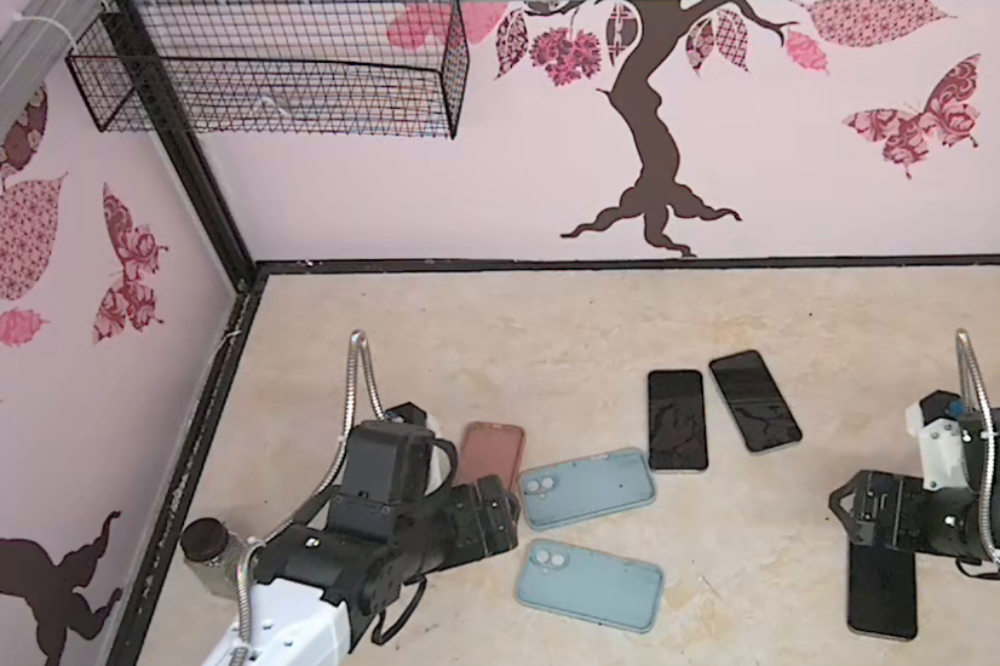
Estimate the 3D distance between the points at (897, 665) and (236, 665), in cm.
64.5
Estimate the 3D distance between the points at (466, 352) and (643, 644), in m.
0.441
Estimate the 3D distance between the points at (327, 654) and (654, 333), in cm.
68.6
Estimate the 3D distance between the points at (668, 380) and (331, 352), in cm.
44.2
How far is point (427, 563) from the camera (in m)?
0.708
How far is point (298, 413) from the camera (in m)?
1.077
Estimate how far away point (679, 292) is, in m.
1.212
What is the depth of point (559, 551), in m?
0.960
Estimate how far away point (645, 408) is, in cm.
107.9
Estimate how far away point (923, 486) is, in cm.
78.2
